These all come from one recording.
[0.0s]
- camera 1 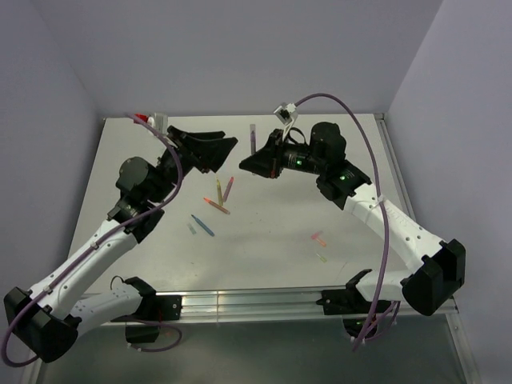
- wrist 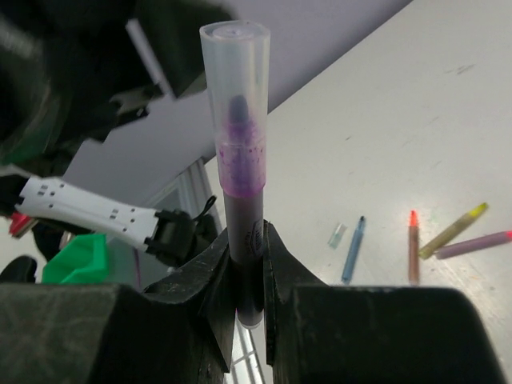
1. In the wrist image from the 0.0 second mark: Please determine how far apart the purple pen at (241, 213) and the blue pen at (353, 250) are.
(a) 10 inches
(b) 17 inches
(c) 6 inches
b
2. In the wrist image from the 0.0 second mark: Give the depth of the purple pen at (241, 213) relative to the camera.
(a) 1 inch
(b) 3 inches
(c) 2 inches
b
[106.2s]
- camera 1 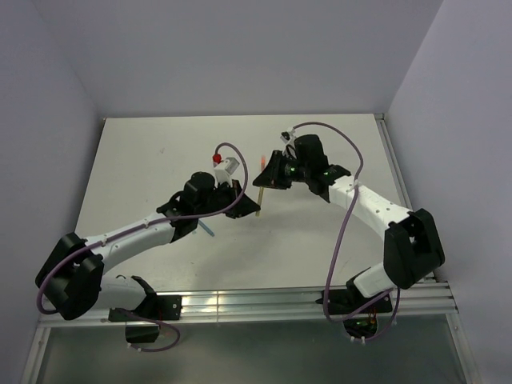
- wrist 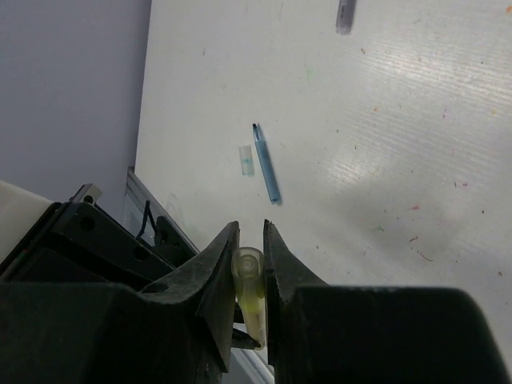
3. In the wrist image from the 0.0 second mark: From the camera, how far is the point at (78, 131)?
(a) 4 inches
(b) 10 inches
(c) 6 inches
c
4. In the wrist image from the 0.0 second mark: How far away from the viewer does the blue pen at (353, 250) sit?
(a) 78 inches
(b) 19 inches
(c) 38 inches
b
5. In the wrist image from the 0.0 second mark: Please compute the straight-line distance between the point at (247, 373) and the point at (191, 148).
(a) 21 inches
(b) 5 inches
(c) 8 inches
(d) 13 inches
a
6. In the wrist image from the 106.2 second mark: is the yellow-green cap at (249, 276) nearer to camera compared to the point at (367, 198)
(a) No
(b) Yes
b
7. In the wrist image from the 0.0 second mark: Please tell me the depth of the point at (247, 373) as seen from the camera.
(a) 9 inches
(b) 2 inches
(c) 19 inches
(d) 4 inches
c
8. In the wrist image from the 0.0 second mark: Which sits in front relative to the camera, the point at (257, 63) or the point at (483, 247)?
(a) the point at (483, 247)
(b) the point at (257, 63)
b
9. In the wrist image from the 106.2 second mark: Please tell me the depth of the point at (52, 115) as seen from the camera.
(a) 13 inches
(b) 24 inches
b
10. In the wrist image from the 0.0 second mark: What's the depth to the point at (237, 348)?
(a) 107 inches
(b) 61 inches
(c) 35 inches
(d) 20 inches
d
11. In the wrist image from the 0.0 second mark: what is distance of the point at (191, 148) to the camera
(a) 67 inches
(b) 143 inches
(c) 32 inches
c
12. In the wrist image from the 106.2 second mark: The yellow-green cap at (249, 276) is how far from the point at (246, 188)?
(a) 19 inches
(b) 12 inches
b
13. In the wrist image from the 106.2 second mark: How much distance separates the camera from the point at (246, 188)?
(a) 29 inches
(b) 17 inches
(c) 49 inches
b
